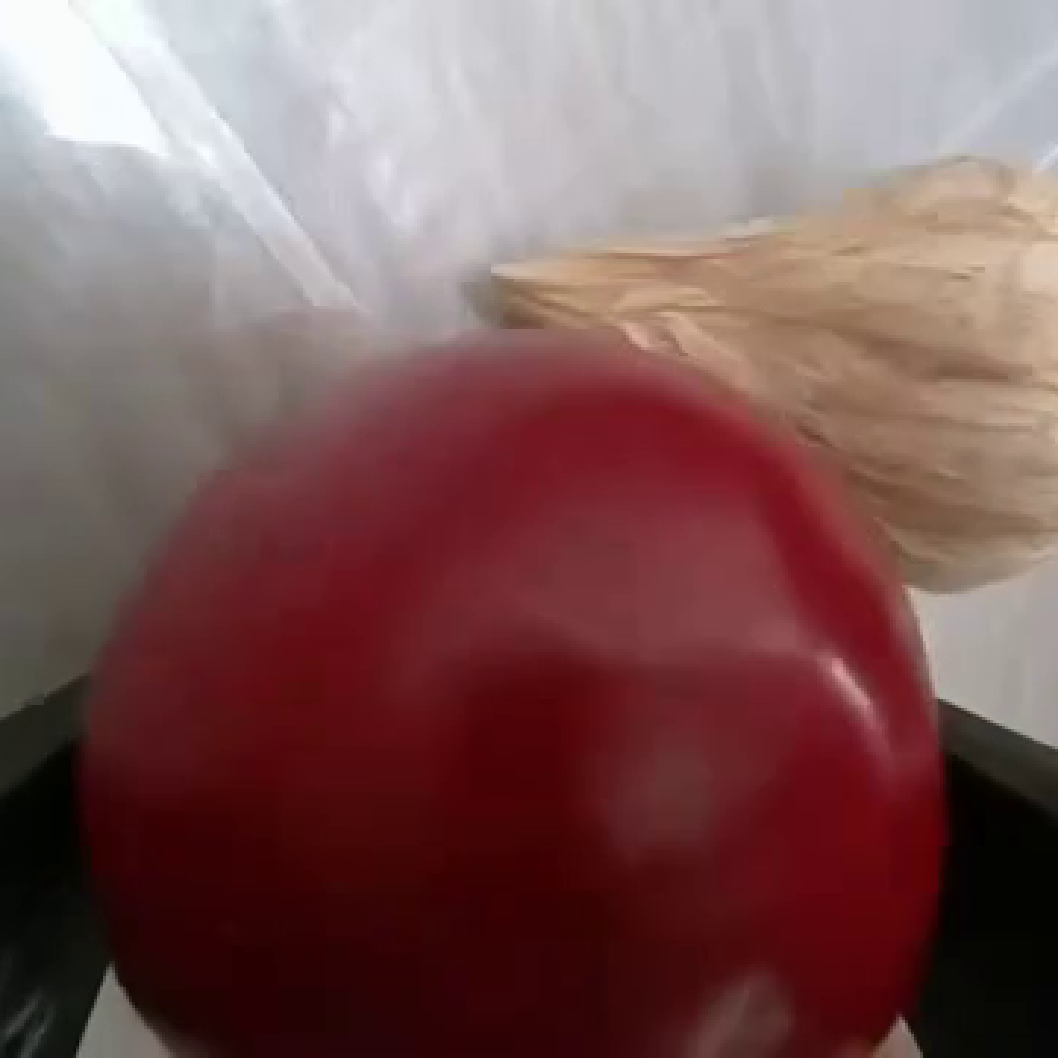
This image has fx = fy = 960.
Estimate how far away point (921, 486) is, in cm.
9.6
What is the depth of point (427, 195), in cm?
10.5
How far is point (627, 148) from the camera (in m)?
0.111
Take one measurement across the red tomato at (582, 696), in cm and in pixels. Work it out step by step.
Actual size ~ 6.3 cm
Edges: (95, 696), (927, 696)
Size in pixels = 927 - 95 = 832 px
